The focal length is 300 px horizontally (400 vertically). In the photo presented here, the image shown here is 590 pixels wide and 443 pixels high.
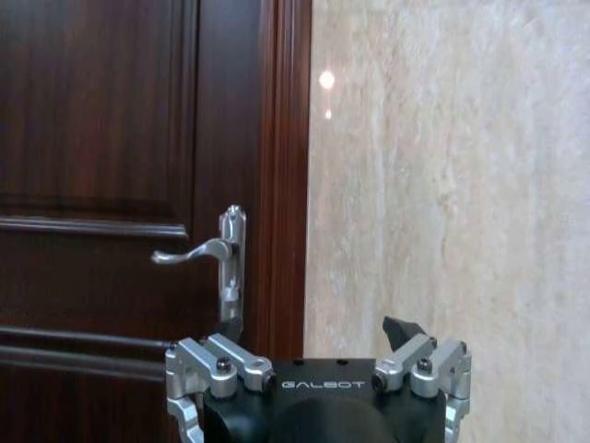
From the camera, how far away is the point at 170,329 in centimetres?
45.6

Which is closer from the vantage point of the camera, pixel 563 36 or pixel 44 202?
pixel 563 36

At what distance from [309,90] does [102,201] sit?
367mm

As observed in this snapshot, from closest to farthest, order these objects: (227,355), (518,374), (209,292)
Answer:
(227,355), (518,374), (209,292)

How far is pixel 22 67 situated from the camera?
49.1 cm

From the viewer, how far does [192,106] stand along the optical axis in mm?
456

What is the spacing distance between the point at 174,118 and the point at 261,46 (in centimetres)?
19.4

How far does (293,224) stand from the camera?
0.32m

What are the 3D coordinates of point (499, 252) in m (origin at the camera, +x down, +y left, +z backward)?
(0.023, -0.215, -0.317)

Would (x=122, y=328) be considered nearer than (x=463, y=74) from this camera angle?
No

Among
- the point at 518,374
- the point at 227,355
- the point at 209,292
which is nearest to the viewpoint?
the point at 227,355

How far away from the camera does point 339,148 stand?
33.8cm

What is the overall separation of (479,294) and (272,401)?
11.27 inches

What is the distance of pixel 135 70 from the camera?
46.9 centimetres

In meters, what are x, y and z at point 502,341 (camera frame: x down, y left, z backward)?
(0.094, -0.218, -0.315)

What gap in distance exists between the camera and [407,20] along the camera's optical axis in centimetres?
33.3

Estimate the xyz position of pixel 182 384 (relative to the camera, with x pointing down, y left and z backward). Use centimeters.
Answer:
(5.8, 5.6, -14.3)

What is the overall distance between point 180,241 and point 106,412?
24.0 cm

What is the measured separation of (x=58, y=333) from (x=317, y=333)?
17.09 inches

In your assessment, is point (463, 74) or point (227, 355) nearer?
point (227, 355)

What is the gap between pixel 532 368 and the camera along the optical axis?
1.021ft

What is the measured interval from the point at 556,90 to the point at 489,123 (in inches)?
2.76

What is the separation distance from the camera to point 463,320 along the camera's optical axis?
0.32m
